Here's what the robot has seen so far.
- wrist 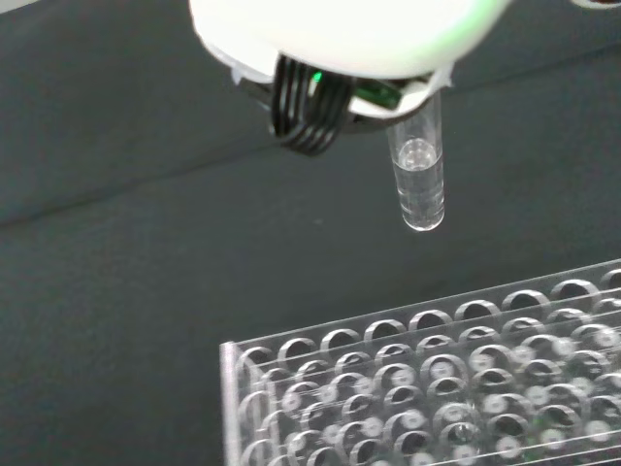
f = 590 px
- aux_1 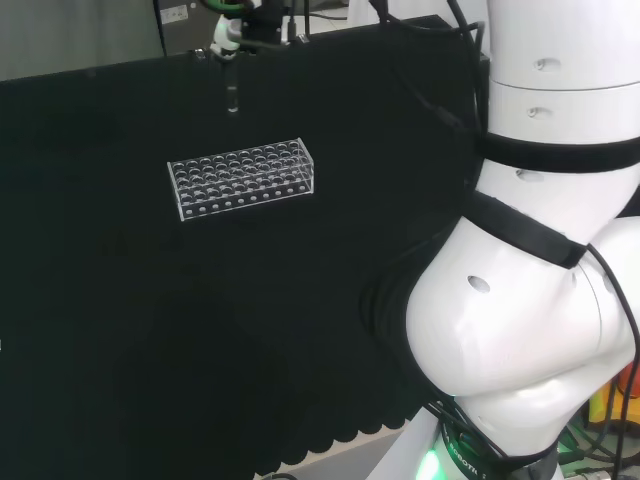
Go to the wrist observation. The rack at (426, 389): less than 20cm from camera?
No
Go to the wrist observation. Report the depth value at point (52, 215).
About 51.5cm
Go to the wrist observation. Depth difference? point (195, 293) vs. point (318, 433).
About 7.9cm
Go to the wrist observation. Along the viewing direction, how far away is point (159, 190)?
About 49.8cm
